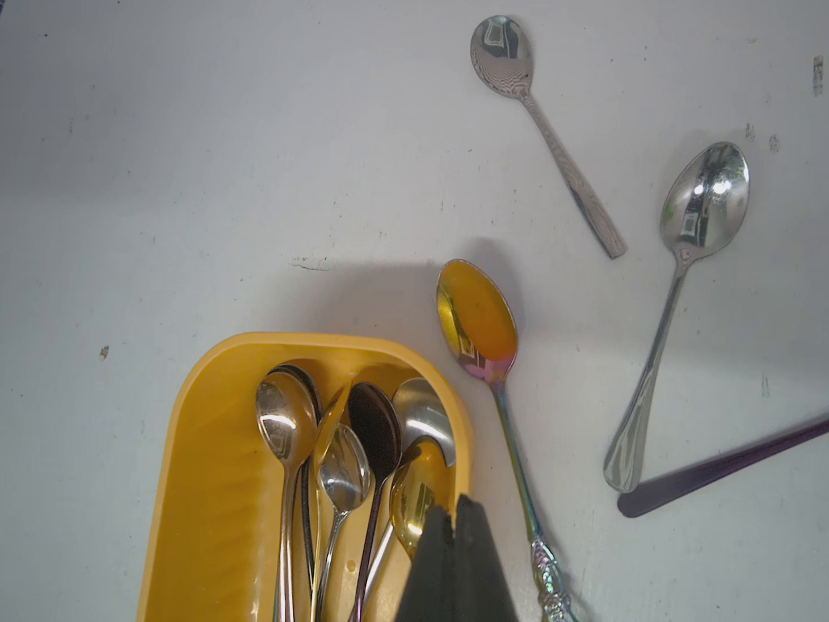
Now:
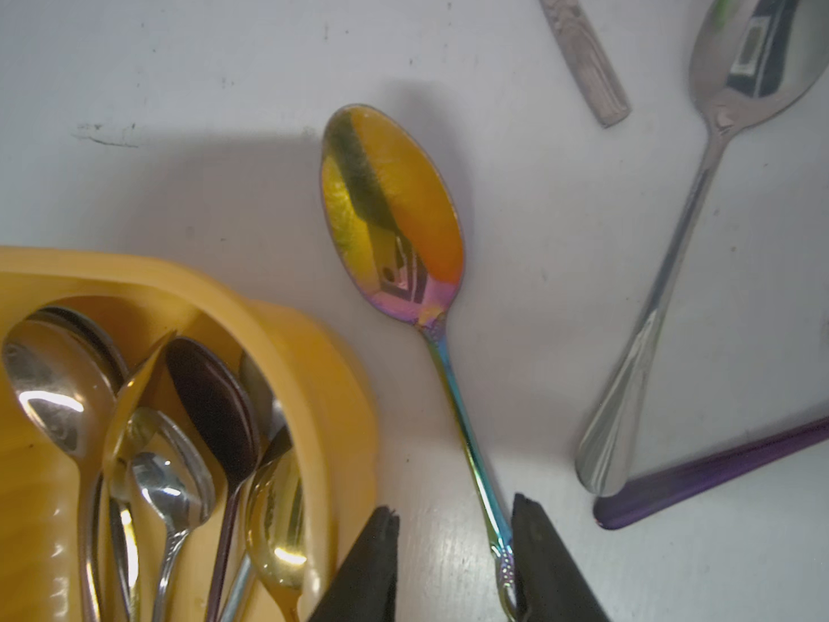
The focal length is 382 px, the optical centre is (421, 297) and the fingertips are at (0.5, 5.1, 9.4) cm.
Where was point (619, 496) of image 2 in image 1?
[634, 494]
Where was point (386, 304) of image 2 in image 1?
[469, 368]
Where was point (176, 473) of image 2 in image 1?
[346, 470]
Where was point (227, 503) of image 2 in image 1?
[375, 493]
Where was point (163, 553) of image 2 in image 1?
[331, 527]
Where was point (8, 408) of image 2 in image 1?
[250, 427]
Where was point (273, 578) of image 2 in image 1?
[406, 542]
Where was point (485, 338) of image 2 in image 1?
[538, 388]
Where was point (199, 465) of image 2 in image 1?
[362, 465]
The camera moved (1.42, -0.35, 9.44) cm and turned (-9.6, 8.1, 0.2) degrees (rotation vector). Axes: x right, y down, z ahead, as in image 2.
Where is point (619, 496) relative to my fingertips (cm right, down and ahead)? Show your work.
In image 1: (634, 494)
Lens distortion: small
With the camera's turn undone = (634, 494) rotated by (9.6, -8.1, -0.2) degrees = (557, 409)
Shift in y = 409 − 496 = -87 px
Pixels from centre = 409 − 297 = 112 px
Depth = (focal length × move down − pixels from centre × move ahead) ÷ shift = (382 × (-0.35) − 112 × 9.44) ÷ (-87) = (-133.7 − 1057.28) ÷ (-87) = -1190.98 ÷ (-87) = 13.7 cm
Right of the camera ≈ 7.1 cm
Down from the camera ≈ 6.7 cm
From the fingertips = (right, down, depth) − fingertips = (7.1, 6.7, 13.7) − (0.5, 5.1, 9.4) = (6.6, 1.6, 4.3) cm
Would the fingertips close on that exact spot? no
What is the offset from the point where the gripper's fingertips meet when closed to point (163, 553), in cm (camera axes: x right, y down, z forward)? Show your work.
In image 1: (331, 527)
Lens distortion: small
With the camera's turn undone = (331, 527) rotated by (9.6, -8.1, -0.2) degrees = (282, 455)
Shift in x = 282 − 163 = 119 px
Pixels from centre = 282 − 421 = -139 px
Depth = (focal length × move right − pixels from centre × move ahead) ÷ shift = (382 × 1.42 − (-139) × 9.44) ÷ 119 = (542.44 − (-1312.16)) ÷ 119 = 1854.6 ÷ 119 = 15.6 cm
Right of the camera ≈ -10.7 cm
Down from the camera ≈ 9.8 cm
From the fingertips = (right, down, depth) − fingertips = (-10.7, 9.8, 15.6) − (0.5, 5.1, 9.4) = (-11.2, 4.7, 6.2) cm
Would the fingertips close on that exact spot? no
